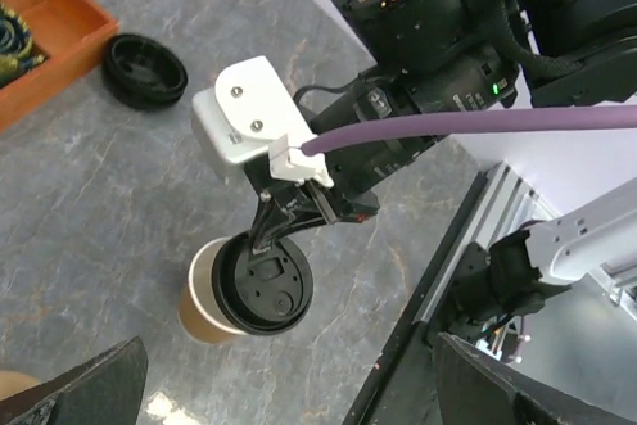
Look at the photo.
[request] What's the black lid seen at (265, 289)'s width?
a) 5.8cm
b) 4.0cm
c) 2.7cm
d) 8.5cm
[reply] d
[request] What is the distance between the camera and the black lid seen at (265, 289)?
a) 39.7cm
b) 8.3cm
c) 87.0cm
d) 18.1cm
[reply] a
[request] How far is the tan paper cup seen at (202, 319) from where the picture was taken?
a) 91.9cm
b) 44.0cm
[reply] b
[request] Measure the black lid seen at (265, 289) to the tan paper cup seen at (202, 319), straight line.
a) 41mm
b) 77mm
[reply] b
